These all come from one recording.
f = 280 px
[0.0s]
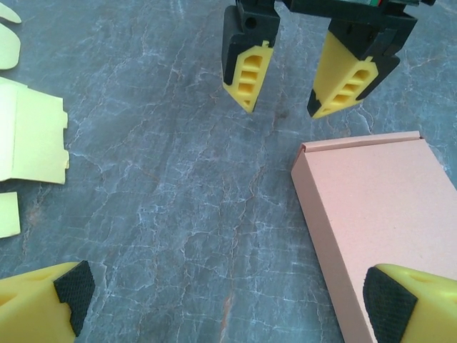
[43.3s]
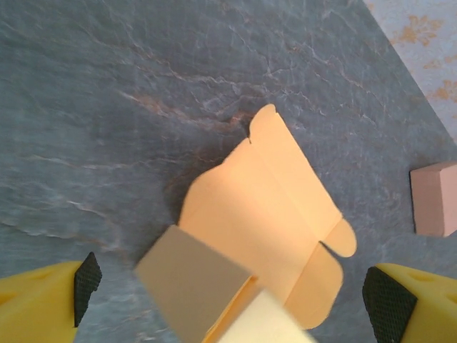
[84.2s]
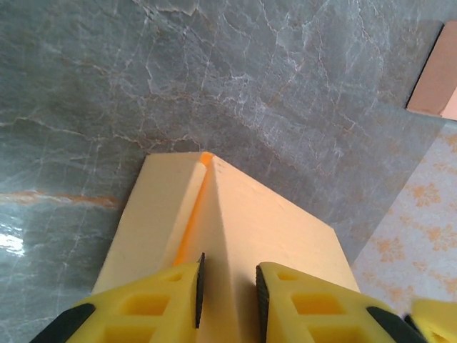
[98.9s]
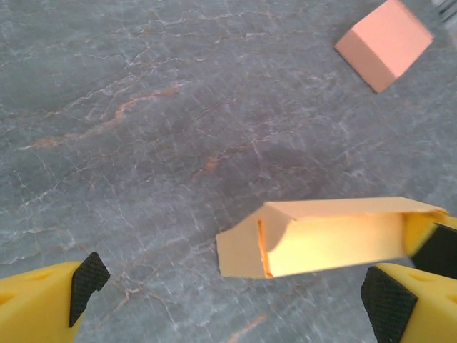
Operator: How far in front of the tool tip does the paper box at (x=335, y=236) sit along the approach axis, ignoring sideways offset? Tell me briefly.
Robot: Close to 104 mm.
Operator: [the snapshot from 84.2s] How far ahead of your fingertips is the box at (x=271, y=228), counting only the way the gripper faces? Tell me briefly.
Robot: 34 mm in the pointing direction.
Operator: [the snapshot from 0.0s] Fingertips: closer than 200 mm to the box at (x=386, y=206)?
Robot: yes
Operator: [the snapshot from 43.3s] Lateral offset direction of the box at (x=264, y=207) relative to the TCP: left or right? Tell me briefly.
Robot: Right, I think.
